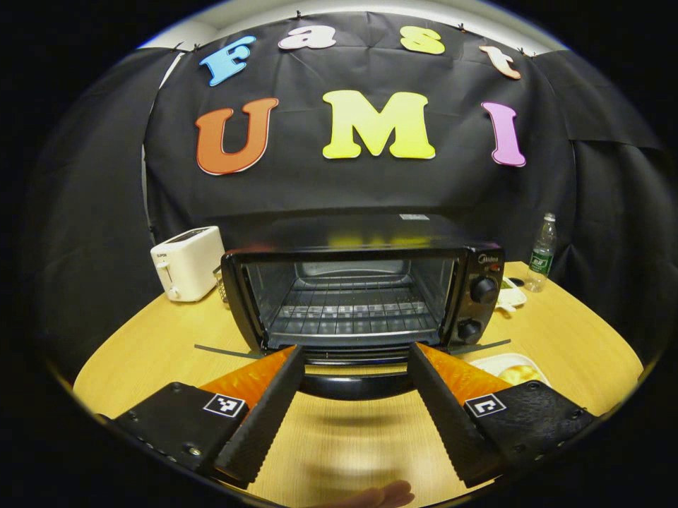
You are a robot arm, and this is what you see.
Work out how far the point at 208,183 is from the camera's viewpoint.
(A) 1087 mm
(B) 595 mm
B
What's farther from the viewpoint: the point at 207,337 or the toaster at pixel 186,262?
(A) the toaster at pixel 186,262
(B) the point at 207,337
A
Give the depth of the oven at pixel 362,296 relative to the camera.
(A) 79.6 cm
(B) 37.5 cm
B
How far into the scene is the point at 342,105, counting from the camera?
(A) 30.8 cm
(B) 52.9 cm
B
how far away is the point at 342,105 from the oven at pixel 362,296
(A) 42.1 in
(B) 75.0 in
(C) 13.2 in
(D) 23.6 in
D
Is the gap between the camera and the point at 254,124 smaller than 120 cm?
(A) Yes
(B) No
A
